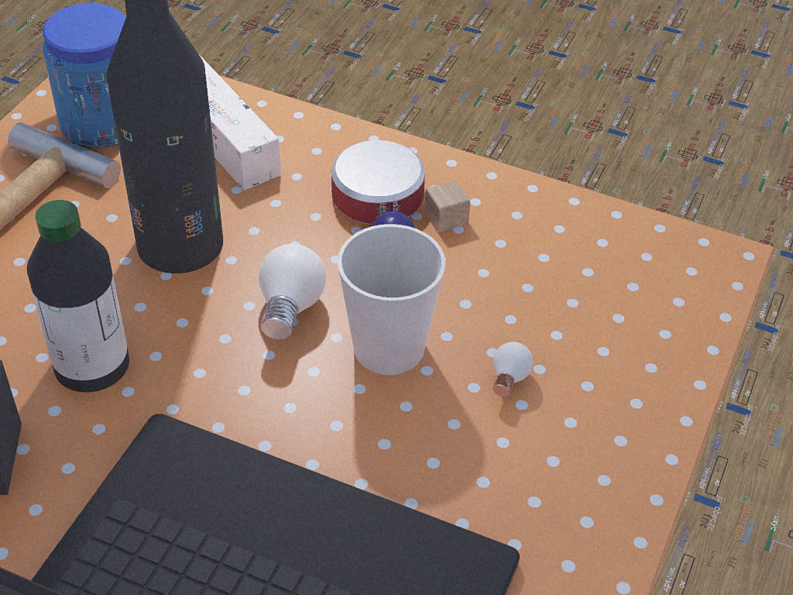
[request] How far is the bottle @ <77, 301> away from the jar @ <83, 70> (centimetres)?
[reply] Approximately 29.6 cm
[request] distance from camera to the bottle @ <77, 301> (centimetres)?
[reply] Approximately 92.5 cm
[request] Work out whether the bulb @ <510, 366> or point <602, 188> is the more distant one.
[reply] Point <602, 188>
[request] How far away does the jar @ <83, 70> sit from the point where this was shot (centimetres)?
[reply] Approximately 113.2 cm
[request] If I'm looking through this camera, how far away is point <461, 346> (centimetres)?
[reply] Approximately 104.1 cm
